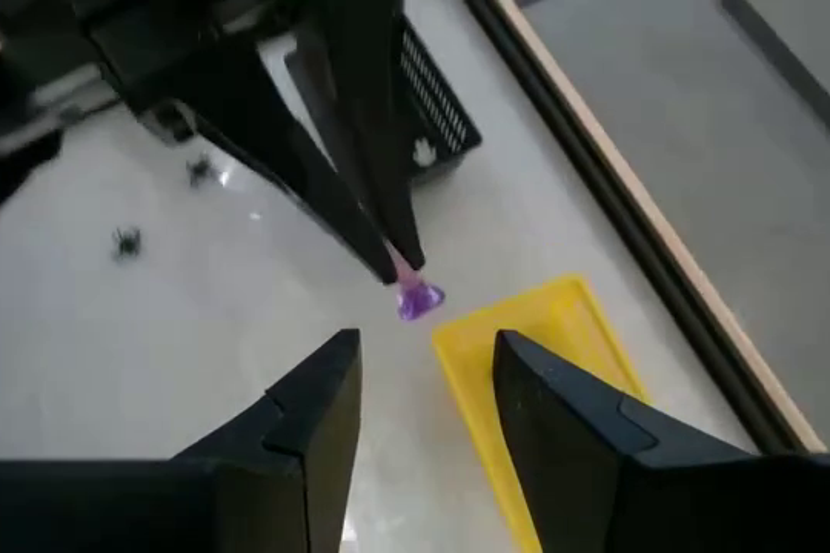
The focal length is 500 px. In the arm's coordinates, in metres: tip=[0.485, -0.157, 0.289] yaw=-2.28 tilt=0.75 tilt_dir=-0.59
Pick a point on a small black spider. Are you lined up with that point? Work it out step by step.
Small black spider: pixel (126, 237)
Spot straight below the gripper: (449, 440)
Error right in the picture ~ -0.275 m
Error up in the picture ~ 0.171 m
Picture right, in the arm's axes = (cos(yaw), sin(yaw)) = (cos(-2.28), sin(-2.28)) = (-0.651, -0.759)
Picture up, in the arm's axes = (-sin(yaw), cos(yaw)) = (0.759, -0.651)
Move = error right * picture right + error up * picture up = -0.275 * (-0.651, -0.759) + 0.171 * (0.759, -0.651) = (0.309, 0.097) m
Goal = tip + move = (0.485, -0.157) + (0.309, 0.097) = (0.794, -0.060) m
Distance to move = sqrt(0.309**2 + 0.097**2) = 0.324 m
Lined up (within 0.02 m)? 0.324 >= 0.02, so no
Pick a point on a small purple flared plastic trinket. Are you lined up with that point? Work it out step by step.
Small purple flared plastic trinket: pixel (420, 298)
Spot straight below the gripper: (449, 440)
Error right in the picture ~ -0.005 m
Error up in the picture ~ 0.023 m
Picture right, in the arm's axes = (cos(yaw), sin(yaw)) = (cos(-2.28), sin(-2.28)) = (-0.651, -0.759)
Picture up, in the arm's axes = (-sin(yaw), cos(yaw)) = (0.759, -0.651)
Move = error right * picture right + error up * picture up = -0.005 * (-0.651, -0.759) + 0.023 * (0.759, -0.651) = (0.021, -0.011) m
Goal = tip + move = (0.485, -0.157) + (0.021, -0.011) = (0.506, -0.168) m
Distance to move = sqrt(0.021**2 + (-0.011)**2) = 0.024 m
Lined up (within 0.02 m)? 0.024 >= 0.02, so no
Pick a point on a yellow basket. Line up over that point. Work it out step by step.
Yellow basket: pixel (554, 314)
Spot straight below the gripper: (449, 440)
Error right in the picture ~ 0.082 m
Error up in the picture ~ 0.089 m
Picture right, in the arm's axes = (cos(yaw), sin(yaw)) = (cos(-2.28), sin(-2.28)) = (-0.651, -0.759)
Picture up, in the arm's axes = (-sin(yaw), cos(yaw)) = (0.759, -0.651)
Move = error right * picture right + error up * picture up = 0.082 * (-0.651, -0.759) + 0.089 * (0.759, -0.651) = (0.014, -0.120) m
Goal = tip + move = (0.485, -0.157) + (0.014, -0.120) = (0.499, -0.277) m
Distance to move = sqrt(0.014**2 + (-0.120)**2) = 0.121 m
Already lined up (within 0.02 m)? 0.121 >= 0.02, so no
